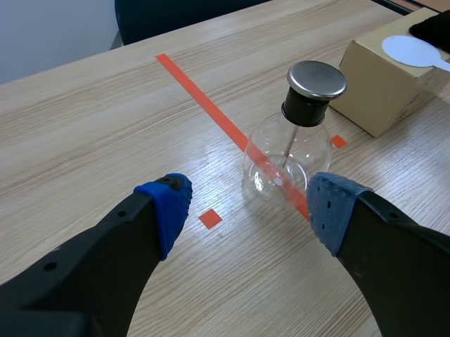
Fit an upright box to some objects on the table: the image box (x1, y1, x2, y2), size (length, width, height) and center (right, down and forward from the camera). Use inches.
clear glass bottle: [243, 61, 347, 206], [3.4, 2.2, 6.1], [2.5, -0.8, 11.1] in

